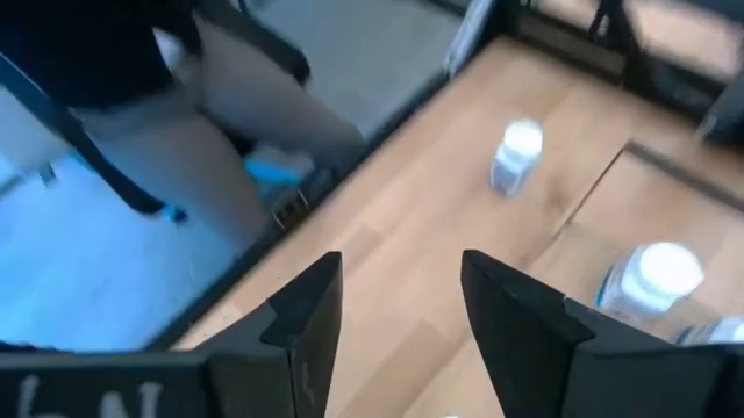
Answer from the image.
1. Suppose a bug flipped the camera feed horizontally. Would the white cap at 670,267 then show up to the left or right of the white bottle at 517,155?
left
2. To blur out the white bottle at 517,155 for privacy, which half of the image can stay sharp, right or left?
left
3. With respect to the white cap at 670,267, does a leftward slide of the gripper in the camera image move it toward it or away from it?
away from it
